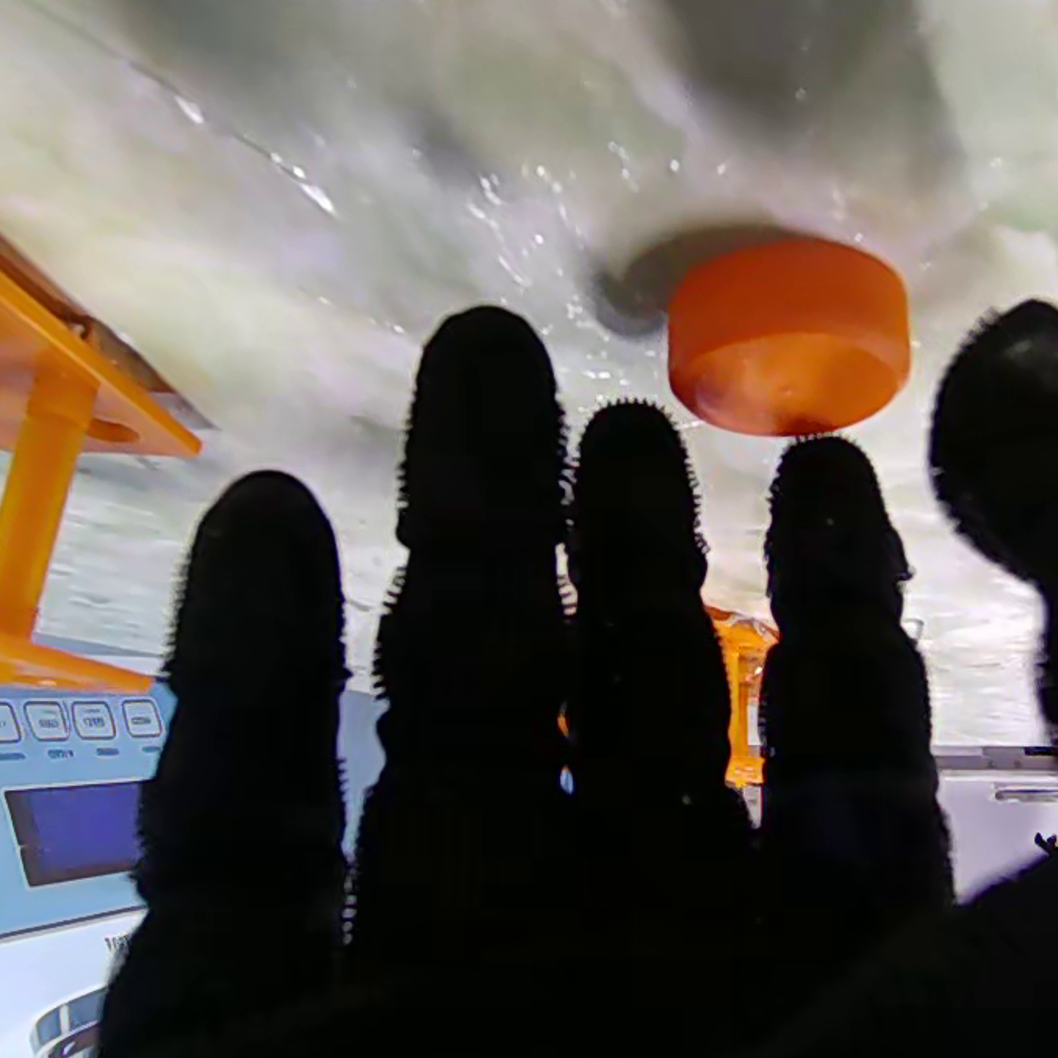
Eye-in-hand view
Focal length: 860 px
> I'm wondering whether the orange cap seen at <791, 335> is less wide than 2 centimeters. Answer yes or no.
No
